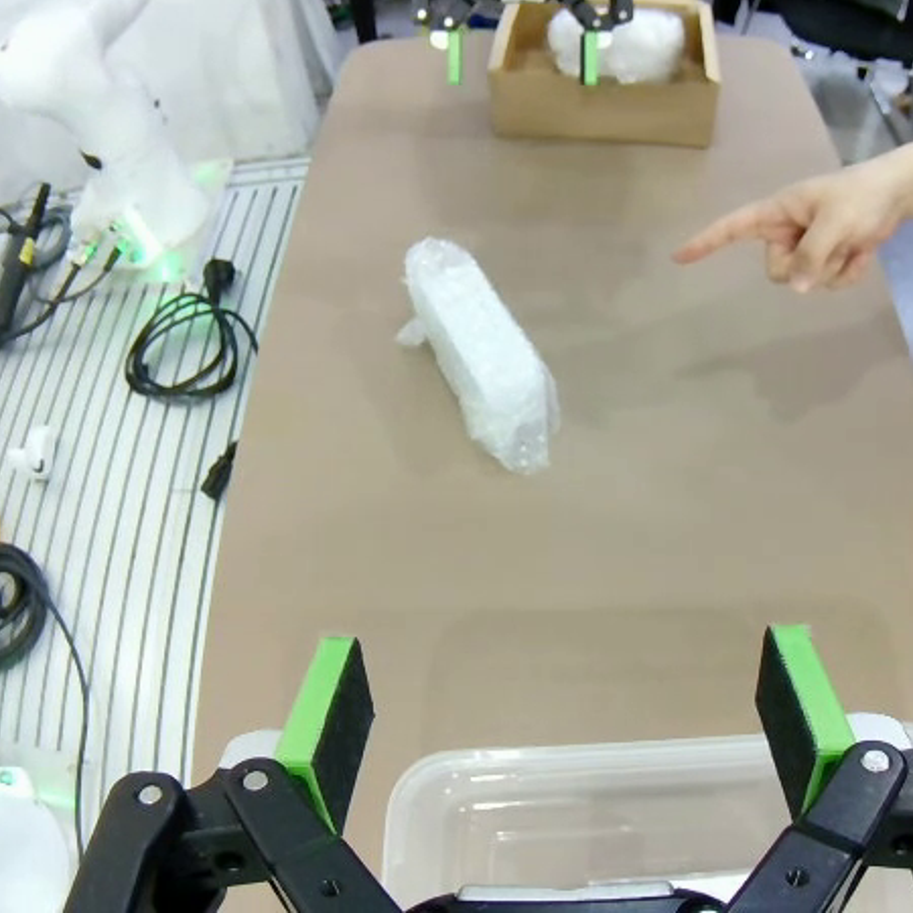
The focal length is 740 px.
(1) How wide does the wrapped clock at (481, 352) measure?
A. 7.1 cm
B. 11.6 cm
Solution: A.
(2) Compute the real length of the wrapped clock at (481, 352).
A. 40.5 cm
B. 20.1 cm
C. 10.0 cm
Solution: B.
